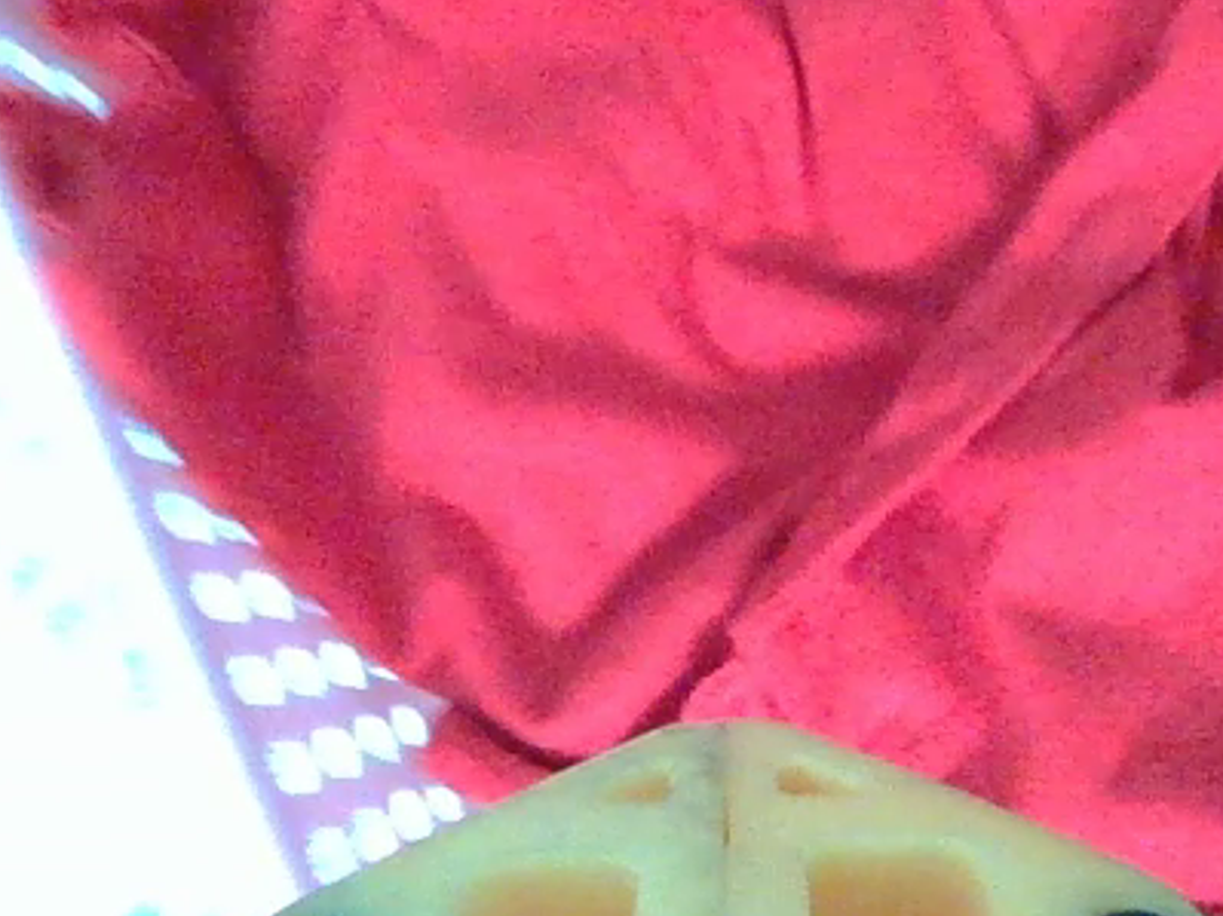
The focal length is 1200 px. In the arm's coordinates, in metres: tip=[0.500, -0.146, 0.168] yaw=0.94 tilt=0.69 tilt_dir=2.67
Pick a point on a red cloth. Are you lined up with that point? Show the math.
Red cloth: pixel (1028, 310)
Spot straight below the gripper: (797, 702)
Gap right in the image ~ 0.040 m
Gap up in the image ~ 0.060 m
Image right, in the arm's axes = (cos(yaw), sin(yaw)) = (cos(0.94), sin(0.94)) = (0.590, 0.808)
Image up, in the arm's axes = (-sin(yaw), cos(yaw)) = (-0.808, 0.590)
Move = gap right * image right + gap up * image up = 0.040 * (0.590, 0.808) + 0.060 * (-0.808, 0.590) = (-0.025, 0.068) m
Goal = tip + move = (0.500, -0.146) + (-0.025, 0.068) = (0.475, -0.078) m
Distance to move = sqrt((-0.025)**2 + 0.068**2) = 0.072 m
Lined up (within 0.02 m)? 0.072 >= 0.02, so no
